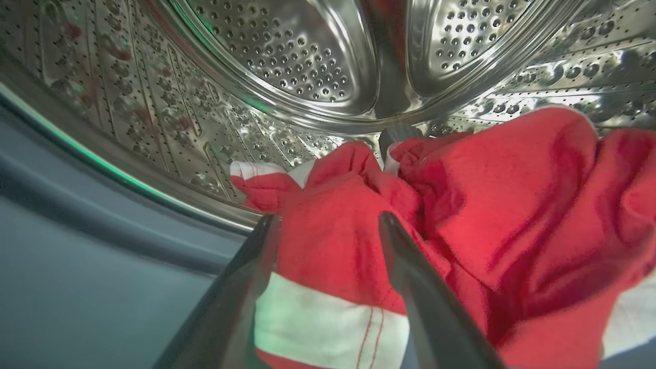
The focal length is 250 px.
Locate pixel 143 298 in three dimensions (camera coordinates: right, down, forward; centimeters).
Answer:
(-8.8, 4.8, 11.6)

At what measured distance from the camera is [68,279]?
101mm

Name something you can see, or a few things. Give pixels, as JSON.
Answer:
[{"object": "red-and-white clothes", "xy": [513, 204]}]

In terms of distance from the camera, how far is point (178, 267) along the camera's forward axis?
0.13 metres

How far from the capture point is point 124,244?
0.12m

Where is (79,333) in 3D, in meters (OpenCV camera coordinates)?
(-0.101, 0.055, 0.095)

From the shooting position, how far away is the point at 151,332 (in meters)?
0.11

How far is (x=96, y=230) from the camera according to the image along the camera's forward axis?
0.12m

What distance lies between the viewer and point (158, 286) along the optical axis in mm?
122

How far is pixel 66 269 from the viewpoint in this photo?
0.10 meters

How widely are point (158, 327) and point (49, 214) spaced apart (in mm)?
71

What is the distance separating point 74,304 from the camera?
98 millimetres
